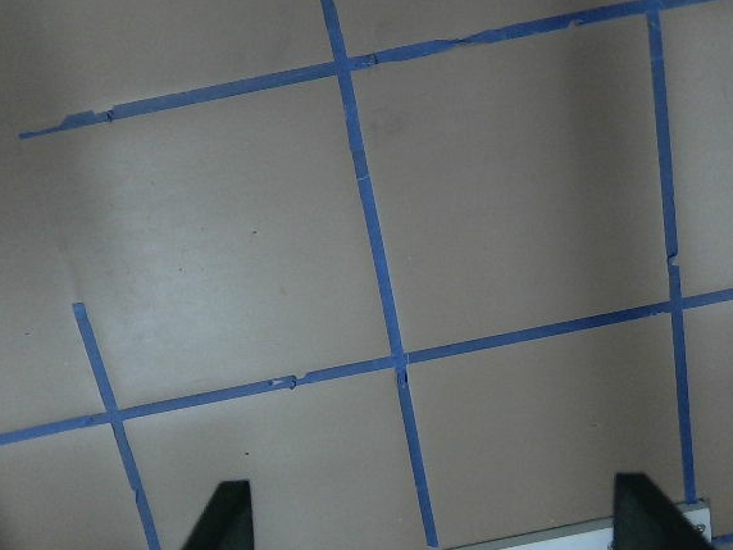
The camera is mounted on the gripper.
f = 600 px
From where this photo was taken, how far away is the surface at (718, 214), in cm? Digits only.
47.9

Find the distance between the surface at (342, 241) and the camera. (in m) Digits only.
0.482

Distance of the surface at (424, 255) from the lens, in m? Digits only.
0.485

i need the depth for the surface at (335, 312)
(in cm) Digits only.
49.5

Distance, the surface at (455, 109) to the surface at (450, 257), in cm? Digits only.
11.6

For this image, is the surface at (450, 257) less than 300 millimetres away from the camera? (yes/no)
no

